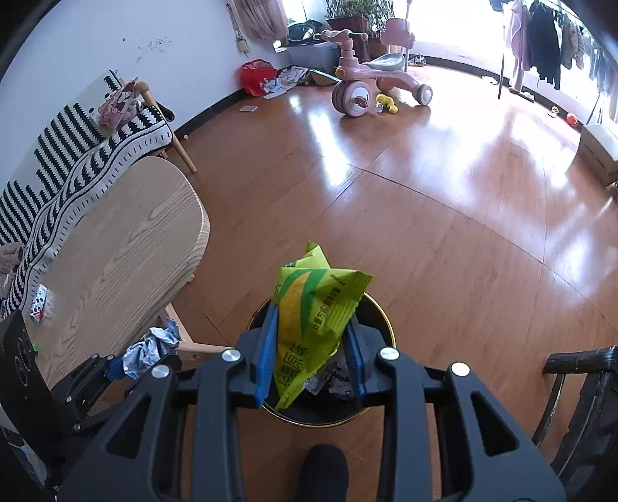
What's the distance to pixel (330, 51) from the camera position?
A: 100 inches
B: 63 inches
B
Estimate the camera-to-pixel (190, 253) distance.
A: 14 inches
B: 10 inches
B
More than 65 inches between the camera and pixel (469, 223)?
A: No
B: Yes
A
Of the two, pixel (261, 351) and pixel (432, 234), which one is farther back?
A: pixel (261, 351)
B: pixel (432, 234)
B
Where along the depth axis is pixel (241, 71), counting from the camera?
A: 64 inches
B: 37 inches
A
